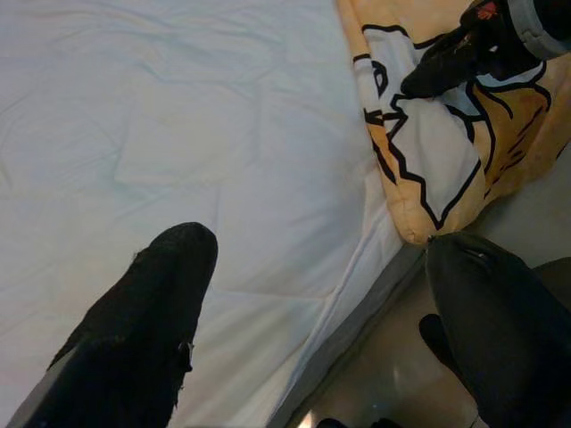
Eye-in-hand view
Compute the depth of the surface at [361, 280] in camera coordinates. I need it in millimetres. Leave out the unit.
305
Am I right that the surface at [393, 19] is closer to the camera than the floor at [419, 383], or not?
yes
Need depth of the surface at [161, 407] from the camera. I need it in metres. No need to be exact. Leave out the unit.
0.07
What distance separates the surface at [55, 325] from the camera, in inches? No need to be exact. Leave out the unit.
10
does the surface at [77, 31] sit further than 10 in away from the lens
yes
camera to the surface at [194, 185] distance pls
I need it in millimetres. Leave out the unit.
304
